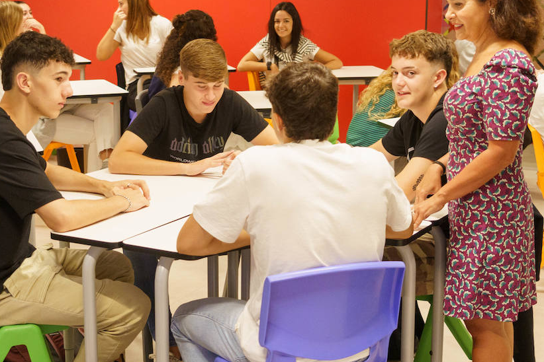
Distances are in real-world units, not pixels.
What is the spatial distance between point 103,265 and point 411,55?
3.83 feet

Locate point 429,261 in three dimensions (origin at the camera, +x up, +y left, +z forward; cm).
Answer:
(-25, -48, 265)

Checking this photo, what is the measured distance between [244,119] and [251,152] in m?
1.29

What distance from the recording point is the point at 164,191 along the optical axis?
9.00 feet

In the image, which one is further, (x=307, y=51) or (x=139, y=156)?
(x=307, y=51)

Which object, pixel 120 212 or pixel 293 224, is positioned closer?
pixel 293 224

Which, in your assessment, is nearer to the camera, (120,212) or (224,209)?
(224,209)

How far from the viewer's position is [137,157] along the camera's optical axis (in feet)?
9.62

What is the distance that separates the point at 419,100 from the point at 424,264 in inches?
20.5

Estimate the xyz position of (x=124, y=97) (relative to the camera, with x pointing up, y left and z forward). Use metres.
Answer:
(0.56, 0.98, 5.61)

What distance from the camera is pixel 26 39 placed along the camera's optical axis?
2.39m

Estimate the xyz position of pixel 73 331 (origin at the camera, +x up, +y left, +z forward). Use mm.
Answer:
(-477, 630, 2706)

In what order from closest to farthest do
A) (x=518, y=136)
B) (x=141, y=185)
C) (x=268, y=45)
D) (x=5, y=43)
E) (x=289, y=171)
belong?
(x=289, y=171)
(x=518, y=136)
(x=141, y=185)
(x=5, y=43)
(x=268, y=45)

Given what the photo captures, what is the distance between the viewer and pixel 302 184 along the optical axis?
1.89 metres

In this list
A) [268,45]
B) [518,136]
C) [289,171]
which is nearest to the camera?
[289,171]

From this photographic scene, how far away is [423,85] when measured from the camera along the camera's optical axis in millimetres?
2726

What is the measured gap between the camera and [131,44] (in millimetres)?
5845

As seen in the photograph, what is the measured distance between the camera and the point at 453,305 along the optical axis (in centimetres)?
239

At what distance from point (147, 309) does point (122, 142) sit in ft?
2.36

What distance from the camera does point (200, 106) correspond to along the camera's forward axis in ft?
9.87

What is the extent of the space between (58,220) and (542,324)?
7.23 ft

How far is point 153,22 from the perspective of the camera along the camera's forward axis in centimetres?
586

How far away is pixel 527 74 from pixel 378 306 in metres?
0.73
